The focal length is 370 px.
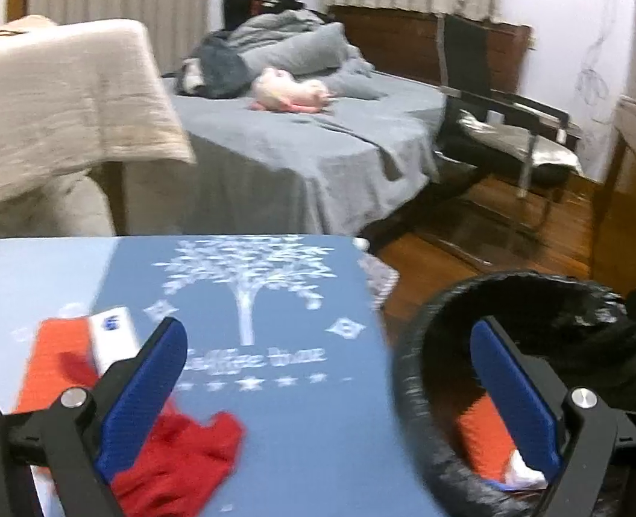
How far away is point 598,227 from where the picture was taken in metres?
1.497

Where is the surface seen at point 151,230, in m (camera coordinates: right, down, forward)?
(-0.353, -0.054, 0.731)

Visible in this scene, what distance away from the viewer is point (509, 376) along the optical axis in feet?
0.279

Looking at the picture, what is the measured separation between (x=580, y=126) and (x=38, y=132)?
2762mm

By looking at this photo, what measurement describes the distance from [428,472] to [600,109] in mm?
2609

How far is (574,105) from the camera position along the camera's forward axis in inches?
74.60

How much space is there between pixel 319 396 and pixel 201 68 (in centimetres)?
166.9

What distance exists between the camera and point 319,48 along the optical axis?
151.1cm

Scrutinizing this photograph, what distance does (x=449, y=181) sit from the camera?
1627 mm

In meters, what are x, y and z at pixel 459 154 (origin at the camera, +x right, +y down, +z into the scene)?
(0.538, -0.389, 1.297)

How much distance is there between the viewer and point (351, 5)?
257.7 centimetres

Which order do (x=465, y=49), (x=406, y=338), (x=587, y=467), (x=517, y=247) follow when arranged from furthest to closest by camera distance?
(x=517, y=247) > (x=465, y=49) > (x=406, y=338) > (x=587, y=467)

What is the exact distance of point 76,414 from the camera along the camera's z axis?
0.205 feet

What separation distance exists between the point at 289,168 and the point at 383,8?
7.884 ft

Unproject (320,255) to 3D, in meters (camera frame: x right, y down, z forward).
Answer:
(0.003, -0.004, 0.457)

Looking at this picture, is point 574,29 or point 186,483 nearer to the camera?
point 186,483

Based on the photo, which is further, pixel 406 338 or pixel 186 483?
pixel 406 338

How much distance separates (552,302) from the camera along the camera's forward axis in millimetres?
401

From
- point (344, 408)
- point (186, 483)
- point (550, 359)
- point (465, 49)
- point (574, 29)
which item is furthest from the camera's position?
point (574, 29)

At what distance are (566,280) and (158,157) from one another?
679 mm

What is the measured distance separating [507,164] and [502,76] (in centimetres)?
142.7

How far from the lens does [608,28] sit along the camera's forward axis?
149.5 centimetres
